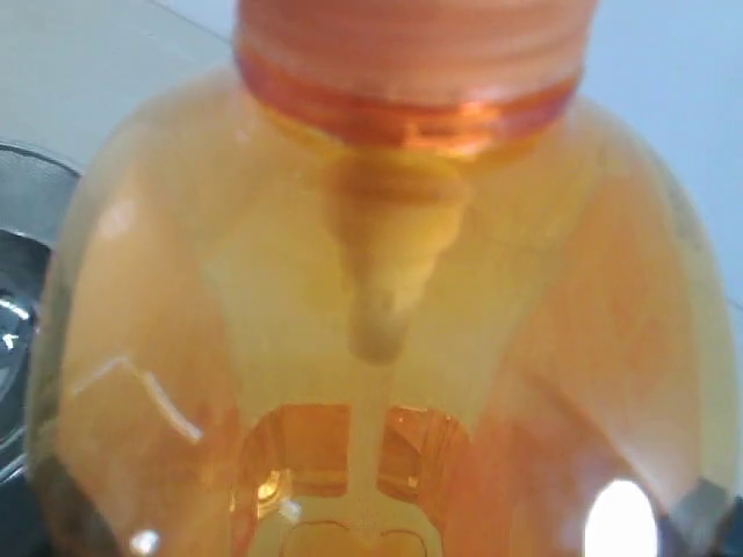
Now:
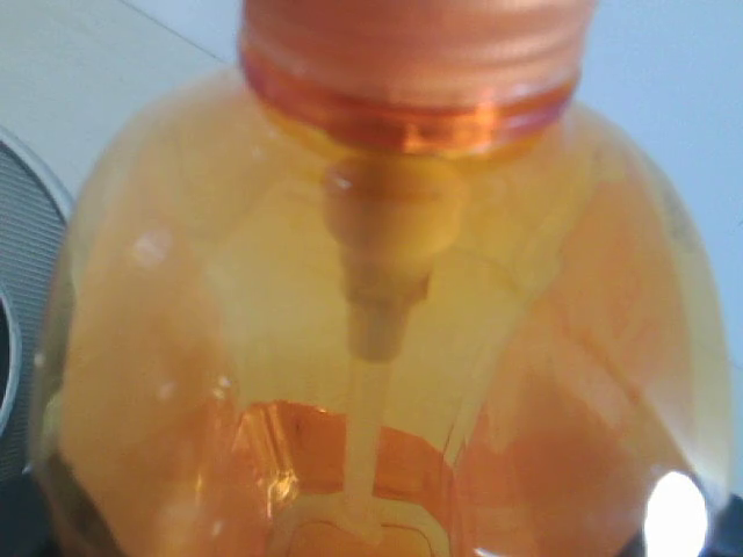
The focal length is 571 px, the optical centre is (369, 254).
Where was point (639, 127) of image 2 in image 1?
[656, 115]
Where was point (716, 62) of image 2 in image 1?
[719, 45]
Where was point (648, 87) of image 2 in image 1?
[656, 76]
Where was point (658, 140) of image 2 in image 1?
[680, 127]
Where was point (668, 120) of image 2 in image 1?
[684, 106]
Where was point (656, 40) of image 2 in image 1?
[653, 31]
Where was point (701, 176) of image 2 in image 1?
[733, 159]
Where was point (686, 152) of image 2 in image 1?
[711, 136]
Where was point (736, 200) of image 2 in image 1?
out of view
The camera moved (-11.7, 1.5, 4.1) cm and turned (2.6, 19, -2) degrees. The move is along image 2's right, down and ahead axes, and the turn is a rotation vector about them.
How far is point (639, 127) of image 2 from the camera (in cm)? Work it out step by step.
In image 1: (656, 115)
Lens distortion: small
With the camera's turn undone = (656, 115) rotated by (-2.6, -19, 2) degrees = (448, 161)
Parallax in x = 448 - 639 = -191 px
Pixels from centre = 448 - 369 = 79 px
Depth = (focal length · move right - pixels from centre · move ahead) / parallax = (571 · (-11.7) - 79 · 4.1) / (-191) = (-6680.7 - 323.9) / (-191) = -7004.6 / (-191) = 36.7 cm
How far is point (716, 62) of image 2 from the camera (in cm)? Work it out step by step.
In image 1: (719, 45)
Lens distortion: small
With the camera's turn undone = (719, 45) rotated by (-2.6, -19, 2) degrees = (498, 106)
Parallax in x = 498 - 716 = -218 px
Pixels from centre = 498 - 369 = 129 px
Depth = (focal length · move right - pixels from centre · move ahead) / parallax = (571 · (-11.7) - 129 · 4.1) / (-218) = (-6680.7 - 528.9) / (-218) = -7209.6 / (-218) = 33.1 cm
